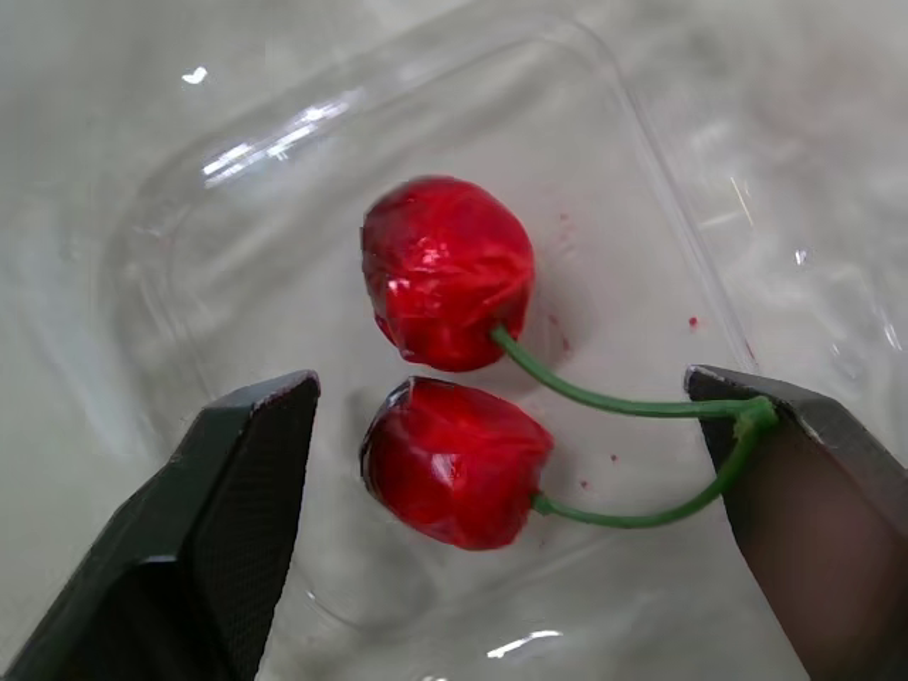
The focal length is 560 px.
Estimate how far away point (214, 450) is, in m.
0.067
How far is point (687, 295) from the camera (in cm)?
11.6
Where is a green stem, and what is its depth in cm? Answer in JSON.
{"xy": [720, 407], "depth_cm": 7.9}
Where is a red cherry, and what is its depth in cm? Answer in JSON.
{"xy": [451, 457], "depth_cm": 8.9}
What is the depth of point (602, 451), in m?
0.113
